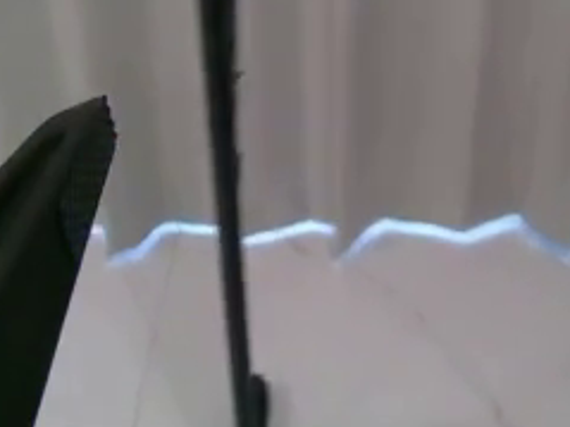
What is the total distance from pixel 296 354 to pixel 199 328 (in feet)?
0.56

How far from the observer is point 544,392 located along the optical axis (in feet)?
3.83

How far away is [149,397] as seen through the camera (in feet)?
3.87

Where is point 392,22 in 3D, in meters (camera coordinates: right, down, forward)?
(0.184, -0.320, 1.267)

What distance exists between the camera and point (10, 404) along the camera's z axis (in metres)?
0.16

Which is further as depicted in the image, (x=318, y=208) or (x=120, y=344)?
(x=318, y=208)

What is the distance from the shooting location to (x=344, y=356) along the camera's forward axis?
1.24 meters

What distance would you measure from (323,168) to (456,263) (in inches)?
11.95

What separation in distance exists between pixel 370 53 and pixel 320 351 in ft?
1.63

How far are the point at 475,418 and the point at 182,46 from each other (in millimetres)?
750

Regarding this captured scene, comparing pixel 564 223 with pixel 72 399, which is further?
pixel 564 223

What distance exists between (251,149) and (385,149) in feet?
0.80

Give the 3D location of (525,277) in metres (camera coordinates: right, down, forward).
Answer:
(0.441, 0.116, 1.386)

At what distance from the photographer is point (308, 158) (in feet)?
4.63

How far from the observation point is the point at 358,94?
131.0cm

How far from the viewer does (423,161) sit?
1425 millimetres

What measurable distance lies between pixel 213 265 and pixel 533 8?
0.72 meters

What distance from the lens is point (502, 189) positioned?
1458 mm

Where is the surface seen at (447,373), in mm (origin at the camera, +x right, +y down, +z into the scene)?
(255, 245, 1205)

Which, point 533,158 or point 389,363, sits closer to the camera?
point 389,363

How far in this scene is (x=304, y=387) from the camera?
1.19 meters
